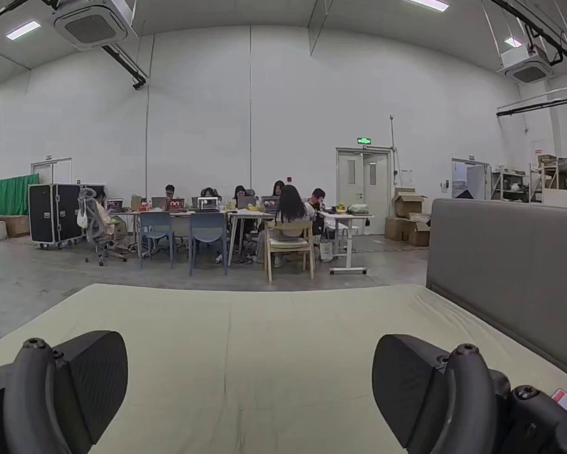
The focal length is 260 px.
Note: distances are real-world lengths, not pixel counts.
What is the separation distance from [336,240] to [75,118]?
23.934 ft

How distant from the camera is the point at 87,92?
16.796 feet

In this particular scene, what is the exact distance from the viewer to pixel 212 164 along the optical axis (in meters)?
5.841

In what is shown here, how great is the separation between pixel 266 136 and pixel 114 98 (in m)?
4.199

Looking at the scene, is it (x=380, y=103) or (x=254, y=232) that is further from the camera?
(x=380, y=103)

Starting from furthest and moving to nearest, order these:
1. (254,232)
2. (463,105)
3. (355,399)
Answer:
(463,105), (254,232), (355,399)

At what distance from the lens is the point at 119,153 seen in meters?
5.508

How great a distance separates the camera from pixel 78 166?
5.391 meters

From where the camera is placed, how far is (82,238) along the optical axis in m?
4.783

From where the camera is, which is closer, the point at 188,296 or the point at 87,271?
the point at 188,296

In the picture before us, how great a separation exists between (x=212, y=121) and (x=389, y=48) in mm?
5423

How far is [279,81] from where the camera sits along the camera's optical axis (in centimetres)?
576.1

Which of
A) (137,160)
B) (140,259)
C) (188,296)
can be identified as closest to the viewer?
(188,296)

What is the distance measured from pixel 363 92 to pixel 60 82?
8.655m

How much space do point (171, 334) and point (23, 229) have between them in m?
7.649

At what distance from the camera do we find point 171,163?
5717mm

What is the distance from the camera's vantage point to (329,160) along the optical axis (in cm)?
616.5

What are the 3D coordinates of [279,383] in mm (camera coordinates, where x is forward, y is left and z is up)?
(664, 1, -446)

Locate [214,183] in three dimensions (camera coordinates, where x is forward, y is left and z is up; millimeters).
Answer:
(5907, 1605, 1013)

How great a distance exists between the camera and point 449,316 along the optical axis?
3.288 feet

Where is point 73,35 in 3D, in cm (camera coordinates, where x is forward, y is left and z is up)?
(205.7, 272.6, 258.1)

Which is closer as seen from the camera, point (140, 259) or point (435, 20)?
point (140, 259)

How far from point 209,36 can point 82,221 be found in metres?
5.533
